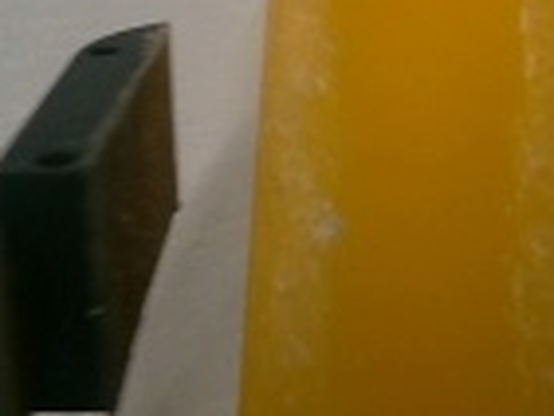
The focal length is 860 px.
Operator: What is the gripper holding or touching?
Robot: Nothing that can be seen.
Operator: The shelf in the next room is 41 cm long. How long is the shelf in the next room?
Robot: The shelf in the next room is 41 cm long.
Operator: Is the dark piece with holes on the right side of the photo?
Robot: No, the dark piece with holes is on the left side.
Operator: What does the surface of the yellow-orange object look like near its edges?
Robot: It has pale, whitish scuffs or speckles along its edges.
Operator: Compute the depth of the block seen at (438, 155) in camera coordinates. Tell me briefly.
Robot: 7.6 centimeters, roughly.
